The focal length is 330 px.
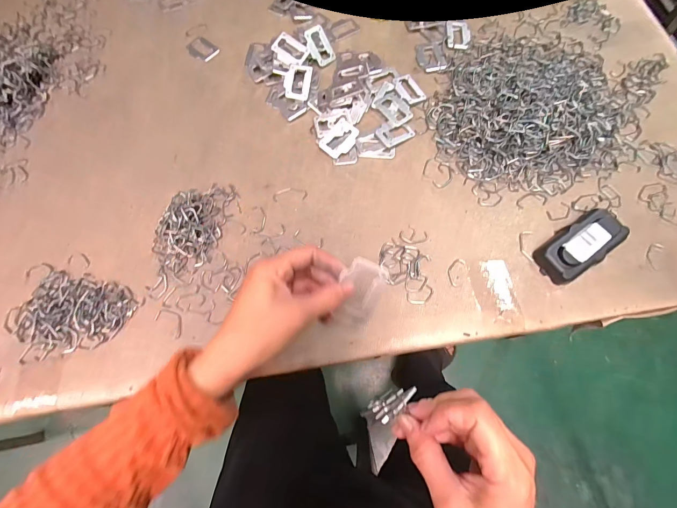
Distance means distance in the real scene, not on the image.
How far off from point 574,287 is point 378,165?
11.03 inches

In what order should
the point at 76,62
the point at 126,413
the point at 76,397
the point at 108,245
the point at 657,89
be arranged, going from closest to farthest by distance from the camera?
the point at 126,413, the point at 76,397, the point at 108,245, the point at 657,89, the point at 76,62

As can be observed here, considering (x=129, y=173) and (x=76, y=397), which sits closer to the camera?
(x=76, y=397)

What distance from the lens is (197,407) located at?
0.22 m

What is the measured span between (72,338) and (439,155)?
19.82 inches

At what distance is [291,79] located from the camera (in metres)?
0.49

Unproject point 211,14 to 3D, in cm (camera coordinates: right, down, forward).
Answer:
(-22.2, -41.6, 57.8)

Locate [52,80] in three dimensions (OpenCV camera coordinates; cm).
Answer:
(-45.5, -27.5, 52.9)

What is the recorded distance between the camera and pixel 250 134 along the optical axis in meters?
0.48

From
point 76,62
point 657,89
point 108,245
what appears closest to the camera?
point 108,245

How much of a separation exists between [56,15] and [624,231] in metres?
0.95

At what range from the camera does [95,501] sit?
21.0 centimetres

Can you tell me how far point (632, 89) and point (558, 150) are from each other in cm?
17.8

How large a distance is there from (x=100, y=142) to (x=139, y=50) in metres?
0.20

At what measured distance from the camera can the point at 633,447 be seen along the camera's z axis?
1.03 metres

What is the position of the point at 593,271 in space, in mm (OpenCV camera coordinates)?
(301, 21, 389)

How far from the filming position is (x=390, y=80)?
0.50 m

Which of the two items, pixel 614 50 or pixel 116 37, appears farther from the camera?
pixel 116 37

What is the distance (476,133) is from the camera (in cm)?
44.7

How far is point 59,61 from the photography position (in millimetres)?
545

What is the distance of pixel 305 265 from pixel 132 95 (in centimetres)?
45.5

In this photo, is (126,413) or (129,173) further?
(129,173)

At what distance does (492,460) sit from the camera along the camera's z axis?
0.631 feet
